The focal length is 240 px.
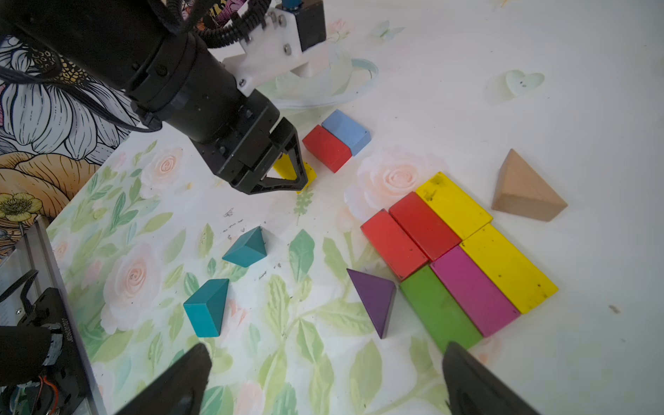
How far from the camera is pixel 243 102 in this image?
0.628 ft

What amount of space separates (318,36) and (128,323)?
1.229ft

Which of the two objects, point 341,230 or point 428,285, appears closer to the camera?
point 428,285

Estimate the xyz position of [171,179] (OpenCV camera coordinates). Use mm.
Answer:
(-257, -41, 372)

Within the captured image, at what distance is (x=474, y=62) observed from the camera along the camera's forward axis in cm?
28.4

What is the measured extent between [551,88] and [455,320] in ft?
0.764

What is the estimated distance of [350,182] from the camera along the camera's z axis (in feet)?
0.882

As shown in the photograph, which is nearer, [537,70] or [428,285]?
[428,285]

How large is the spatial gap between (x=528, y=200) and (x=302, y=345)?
219mm

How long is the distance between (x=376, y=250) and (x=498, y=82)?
0.707ft

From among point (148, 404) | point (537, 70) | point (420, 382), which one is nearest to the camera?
point (148, 404)

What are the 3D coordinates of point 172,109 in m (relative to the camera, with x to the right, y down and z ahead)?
(-0.108, -0.062, 0.160)

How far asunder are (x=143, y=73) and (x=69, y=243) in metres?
0.442

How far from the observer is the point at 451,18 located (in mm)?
323

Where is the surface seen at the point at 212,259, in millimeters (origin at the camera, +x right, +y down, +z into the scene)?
(-148, 59, 284)

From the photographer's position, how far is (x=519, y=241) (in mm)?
198

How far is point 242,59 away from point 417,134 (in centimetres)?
18.7

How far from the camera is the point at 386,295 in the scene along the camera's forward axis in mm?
184

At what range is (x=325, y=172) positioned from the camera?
0.937ft

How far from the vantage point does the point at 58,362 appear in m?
0.280

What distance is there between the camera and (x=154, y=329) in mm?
269

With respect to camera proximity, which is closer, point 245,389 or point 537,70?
point 245,389

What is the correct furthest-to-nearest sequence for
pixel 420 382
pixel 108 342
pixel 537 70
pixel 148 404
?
pixel 108 342 > pixel 537 70 > pixel 420 382 > pixel 148 404
